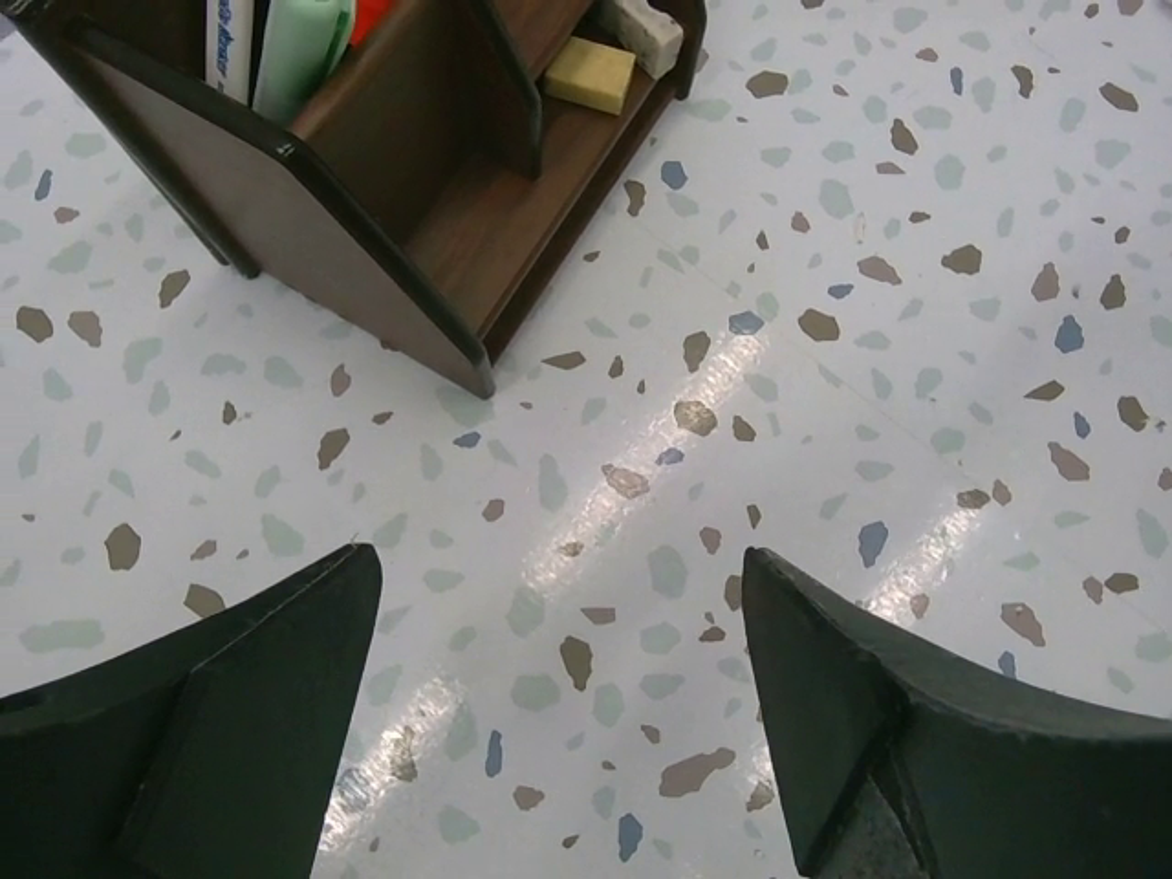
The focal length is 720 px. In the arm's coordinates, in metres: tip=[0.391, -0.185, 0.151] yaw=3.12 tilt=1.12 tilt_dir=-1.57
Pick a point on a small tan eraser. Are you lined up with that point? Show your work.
Small tan eraser: pixel (588, 74)
Where the gripper would land if lowered vertically: (581, 606)
Error right in the picture: about 0.003 m
Error up in the picture: about 0.200 m
Picture right, in the arm's axes = (cos(yaw), sin(yaw)) = (cos(3.12), sin(3.12)) = (-1.000, 0.022)
Picture up, in the arm's axes = (-sin(yaw), cos(yaw)) = (-0.022, -1.000)
Move = error right * picture right + error up * picture up = 0.003 * (-1.000, 0.022) + 0.200 * (-0.022, -1.000) = (-0.007, -0.200) m
Target = tip + move = (0.391, -0.185) + (-0.007, -0.200) = (0.384, -0.385) m
Distance to move = sqrt((-0.007)^2 + (-0.200)^2) = 0.200 m
Lined up (within 0.02 m)? 0.200 >= 0.02, so no
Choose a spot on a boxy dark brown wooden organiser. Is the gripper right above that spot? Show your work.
Boxy dark brown wooden organiser: pixel (422, 202)
Where the gripper would land if lowered vertically: (581, 606)
Error right in the picture: about -0.059 m
Error up in the picture: about 0.143 m
Picture right, in the arm's axes = (cos(yaw), sin(yaw)) = (cos(3.12), sin(3.12)) = (-1.000, 0.022)
Picture up, in the arm's axes = (-sin(yaw), cos(yaw)) = (-0.022, -1.000)
Move = error right * picture right + error up * picture up = -0.059 * (-1.000, 0.022) + 0.143 * (-0.022, -1.000) = (0.056, -0.144) m
Target = tip + move = (0.391, -0.185) + (0.056, -0.144) = (0.447, -0.329) m
Distance to move = sqrt(0.056^2 + (-0.144)^2) = 0.155 m
Lined up (within 0.02 m)? 0.155 >= 0.02, so no
